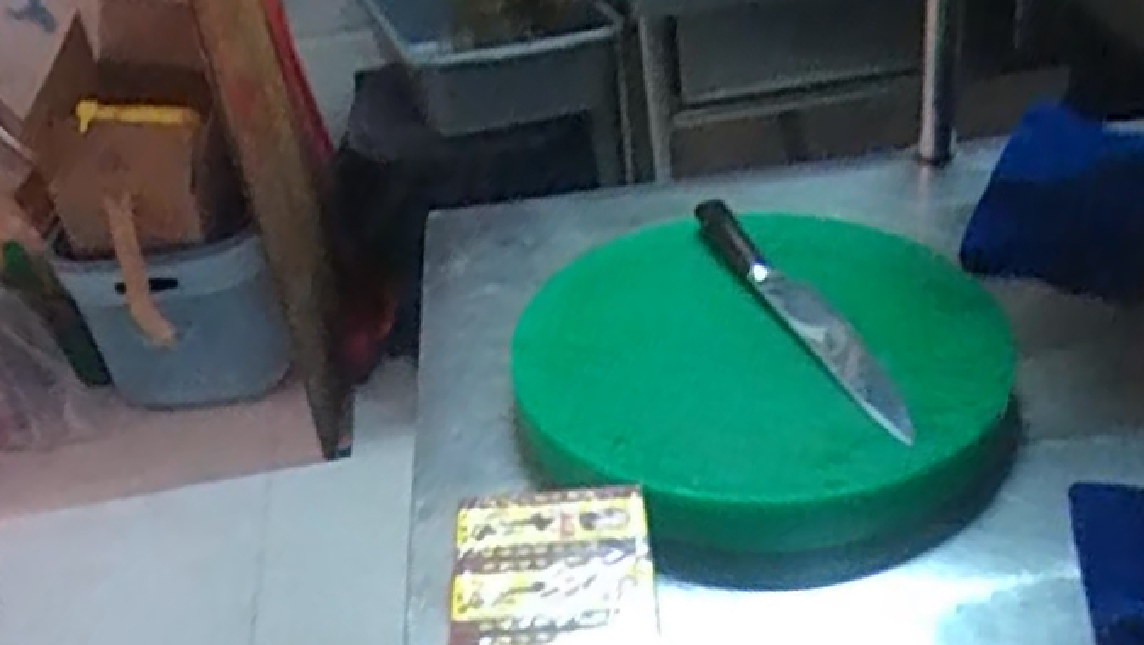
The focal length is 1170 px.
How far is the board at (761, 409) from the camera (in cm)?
88.4
